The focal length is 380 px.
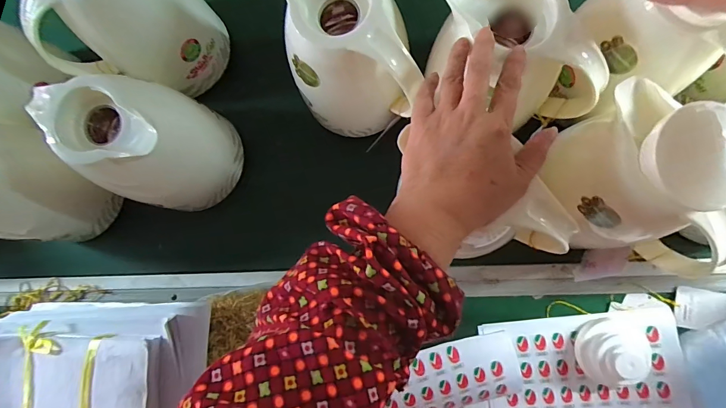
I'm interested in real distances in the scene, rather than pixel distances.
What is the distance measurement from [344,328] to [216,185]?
321mm

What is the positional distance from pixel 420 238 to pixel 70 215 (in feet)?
1.412

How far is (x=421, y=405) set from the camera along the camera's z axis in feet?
1.470

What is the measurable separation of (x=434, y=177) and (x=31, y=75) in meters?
0.511

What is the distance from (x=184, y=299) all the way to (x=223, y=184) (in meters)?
0.165

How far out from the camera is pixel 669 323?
0.462 meters

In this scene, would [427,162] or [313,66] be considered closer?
[427,162]

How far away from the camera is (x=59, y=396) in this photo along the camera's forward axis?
353 millimetres

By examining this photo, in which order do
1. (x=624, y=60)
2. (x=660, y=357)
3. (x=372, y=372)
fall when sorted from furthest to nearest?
(x=660, y=357), (x=624, y=60), (x=372, y=372)

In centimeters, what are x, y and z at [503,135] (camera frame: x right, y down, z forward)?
(11.0, -5.4, 29.6)

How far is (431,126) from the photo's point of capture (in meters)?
0.306

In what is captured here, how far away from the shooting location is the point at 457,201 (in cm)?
28.3

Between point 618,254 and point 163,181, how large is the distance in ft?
1.694

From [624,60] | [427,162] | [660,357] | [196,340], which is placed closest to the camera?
[427,162]

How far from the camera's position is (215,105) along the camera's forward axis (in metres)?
0.540

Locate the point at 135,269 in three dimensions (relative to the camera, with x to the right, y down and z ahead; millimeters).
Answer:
(-309, 88, 514)

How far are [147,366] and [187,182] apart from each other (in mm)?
193

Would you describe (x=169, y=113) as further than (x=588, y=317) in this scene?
No

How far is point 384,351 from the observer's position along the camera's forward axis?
0.765ft

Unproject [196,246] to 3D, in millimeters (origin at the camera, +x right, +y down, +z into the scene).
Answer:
(-224, 57, 511)

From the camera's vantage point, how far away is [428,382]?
440 millimetres

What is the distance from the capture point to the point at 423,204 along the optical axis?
0.277 meters

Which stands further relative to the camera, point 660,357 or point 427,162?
point 660,357
